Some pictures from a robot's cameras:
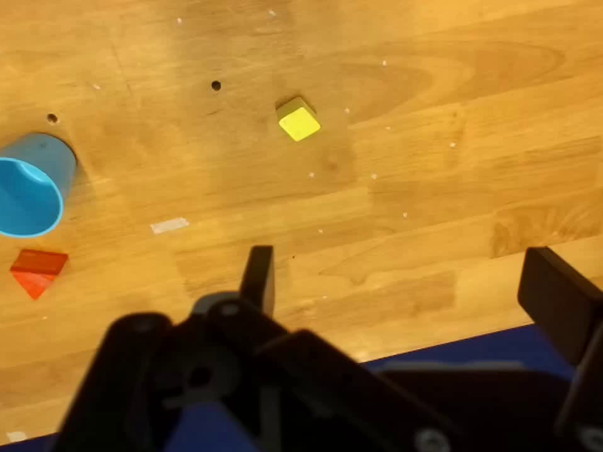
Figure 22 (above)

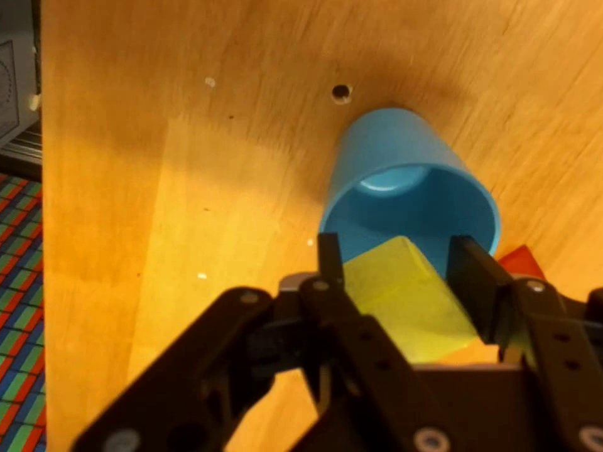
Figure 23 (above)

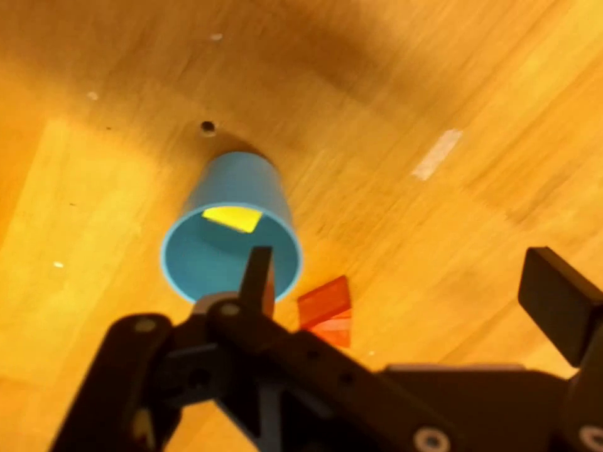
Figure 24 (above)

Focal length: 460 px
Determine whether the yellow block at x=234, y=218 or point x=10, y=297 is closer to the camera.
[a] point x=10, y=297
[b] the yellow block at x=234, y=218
b
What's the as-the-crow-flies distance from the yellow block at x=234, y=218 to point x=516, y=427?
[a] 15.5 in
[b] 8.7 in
b
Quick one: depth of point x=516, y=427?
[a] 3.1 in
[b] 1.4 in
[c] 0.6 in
a
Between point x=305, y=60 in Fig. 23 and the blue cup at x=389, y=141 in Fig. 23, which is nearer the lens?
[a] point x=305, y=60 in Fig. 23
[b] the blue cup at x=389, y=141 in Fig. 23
b
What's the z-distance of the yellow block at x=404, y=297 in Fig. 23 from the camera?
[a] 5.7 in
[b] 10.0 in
a
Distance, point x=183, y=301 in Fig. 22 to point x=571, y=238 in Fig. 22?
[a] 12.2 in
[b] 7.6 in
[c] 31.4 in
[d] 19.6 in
d
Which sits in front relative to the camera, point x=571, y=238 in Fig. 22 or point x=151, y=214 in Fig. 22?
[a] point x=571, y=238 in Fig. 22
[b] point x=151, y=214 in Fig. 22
b
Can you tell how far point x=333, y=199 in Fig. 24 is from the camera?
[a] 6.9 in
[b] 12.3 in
b
